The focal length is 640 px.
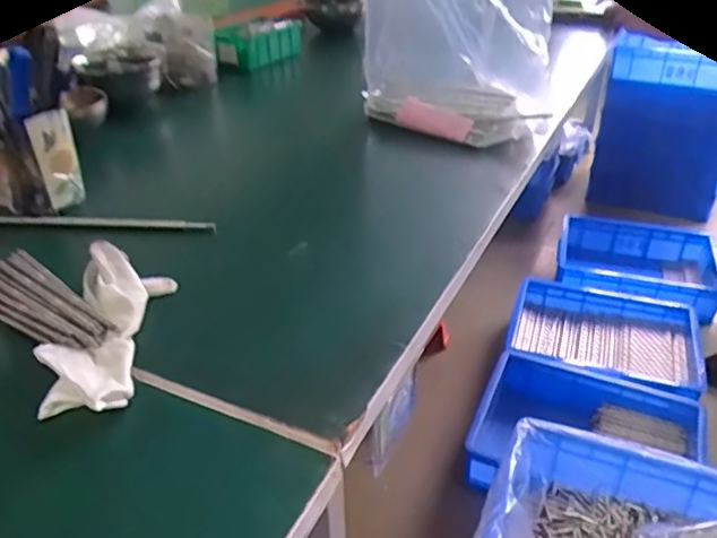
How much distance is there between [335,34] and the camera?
1.091 meters

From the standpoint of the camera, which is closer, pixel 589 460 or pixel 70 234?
pixel 70 234

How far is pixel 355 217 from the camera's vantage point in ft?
2.793

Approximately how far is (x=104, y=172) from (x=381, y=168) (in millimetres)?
338

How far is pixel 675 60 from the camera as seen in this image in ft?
5.413

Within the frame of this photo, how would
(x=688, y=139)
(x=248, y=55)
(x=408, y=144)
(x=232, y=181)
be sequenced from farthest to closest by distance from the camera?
(x=688, y=139) → (x=232, y=181) → (x=248, y=55) → (x=408, y=144)

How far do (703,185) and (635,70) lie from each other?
0.367m

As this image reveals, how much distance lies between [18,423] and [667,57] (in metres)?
1.744

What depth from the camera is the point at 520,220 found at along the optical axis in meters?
1.780

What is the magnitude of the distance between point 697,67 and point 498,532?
1.386m

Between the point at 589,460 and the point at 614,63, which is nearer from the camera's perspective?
the point at 589,460

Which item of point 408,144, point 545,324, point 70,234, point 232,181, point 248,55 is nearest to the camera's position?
point 70,234

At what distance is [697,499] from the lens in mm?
874

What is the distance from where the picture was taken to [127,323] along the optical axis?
452 mm

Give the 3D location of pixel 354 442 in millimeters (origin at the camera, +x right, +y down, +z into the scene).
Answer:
(-2, 106, 390)

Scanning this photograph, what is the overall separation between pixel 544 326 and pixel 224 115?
86.5 centimetres

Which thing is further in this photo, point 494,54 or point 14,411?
point 494,54

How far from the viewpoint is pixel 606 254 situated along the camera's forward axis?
68.11 inches

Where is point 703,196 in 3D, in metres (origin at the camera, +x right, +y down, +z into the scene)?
(0.946, -0.200, 1.750)

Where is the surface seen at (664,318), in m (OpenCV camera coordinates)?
(0.681, 0.109, 1.422)

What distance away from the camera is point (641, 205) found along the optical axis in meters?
1.856

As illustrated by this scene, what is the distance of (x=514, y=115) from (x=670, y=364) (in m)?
0.892

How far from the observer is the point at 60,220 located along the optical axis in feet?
1.800
